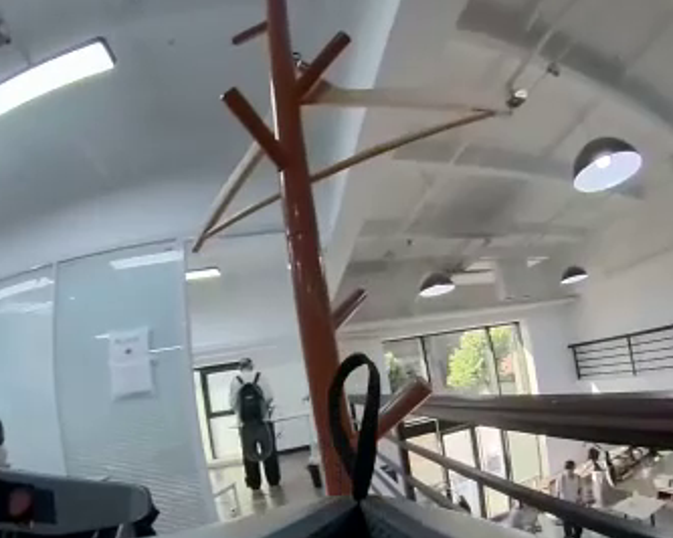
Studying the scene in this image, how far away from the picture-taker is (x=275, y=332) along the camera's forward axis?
4.557 m

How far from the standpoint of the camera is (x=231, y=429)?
4318 mm

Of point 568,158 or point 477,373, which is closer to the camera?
point 568,158

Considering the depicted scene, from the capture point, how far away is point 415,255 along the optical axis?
18.640ft

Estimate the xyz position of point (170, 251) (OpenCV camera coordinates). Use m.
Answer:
(-1.306, -0.178, 2.343)

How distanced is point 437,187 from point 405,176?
1.771 feet

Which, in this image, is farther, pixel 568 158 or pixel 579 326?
pixel 579 326

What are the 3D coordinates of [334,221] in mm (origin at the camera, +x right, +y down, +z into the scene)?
(-15, -331, 2174)

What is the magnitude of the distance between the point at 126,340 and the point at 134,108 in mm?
1841

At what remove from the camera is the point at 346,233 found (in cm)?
232.3

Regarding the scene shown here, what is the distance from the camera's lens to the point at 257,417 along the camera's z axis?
3.231 m

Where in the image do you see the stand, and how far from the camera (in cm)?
[302,239], 29.1 cm

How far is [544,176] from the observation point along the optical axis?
3717 mm

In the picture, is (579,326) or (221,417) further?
(579,326)

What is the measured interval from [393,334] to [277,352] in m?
2.200

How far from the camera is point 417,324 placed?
5566 mm

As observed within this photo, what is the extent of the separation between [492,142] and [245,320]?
13.432 feet

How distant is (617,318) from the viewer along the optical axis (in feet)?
14.175
